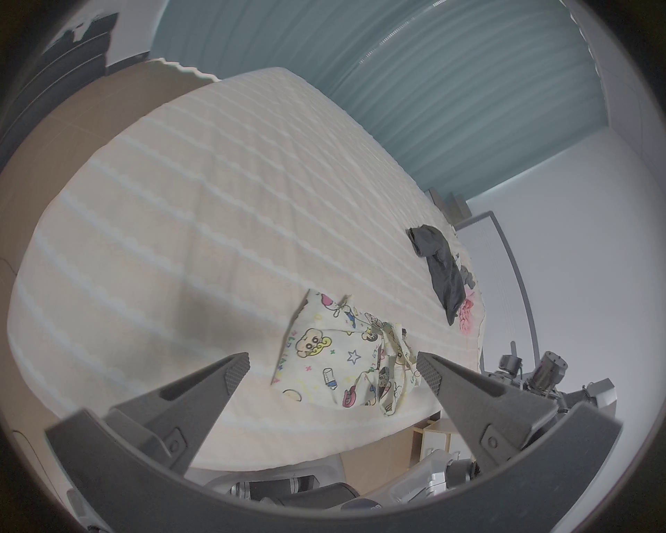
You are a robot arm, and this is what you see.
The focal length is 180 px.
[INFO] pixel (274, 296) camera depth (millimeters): 274
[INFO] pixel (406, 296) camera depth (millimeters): 547
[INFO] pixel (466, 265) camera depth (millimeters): 1122
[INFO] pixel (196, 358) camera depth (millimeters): 173
